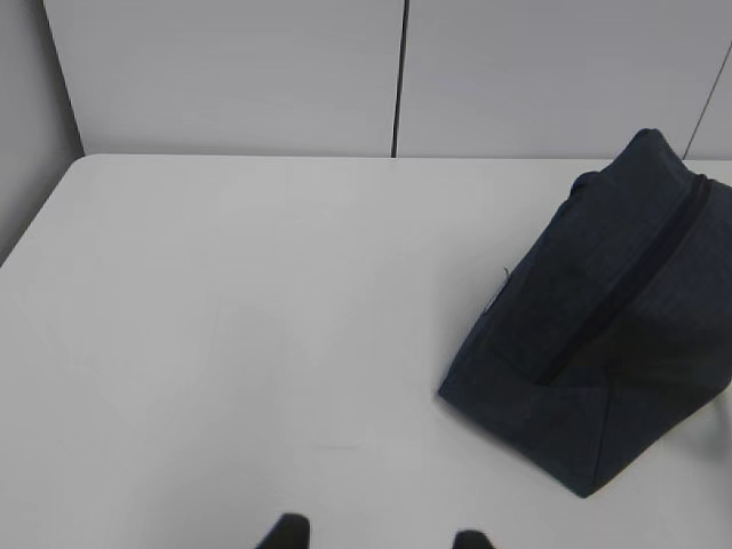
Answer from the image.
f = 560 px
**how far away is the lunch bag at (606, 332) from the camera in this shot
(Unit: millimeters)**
Its depth is about 342 mm.

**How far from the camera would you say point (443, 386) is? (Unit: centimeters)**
About 44.0 cm from the camera.

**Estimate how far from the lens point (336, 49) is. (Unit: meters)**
It's 0.694 m away.

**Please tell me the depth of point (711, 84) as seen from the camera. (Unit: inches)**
Roughly 29.5 in from the viewpoint.

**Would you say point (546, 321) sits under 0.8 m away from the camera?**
yes

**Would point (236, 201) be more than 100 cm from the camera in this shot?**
no

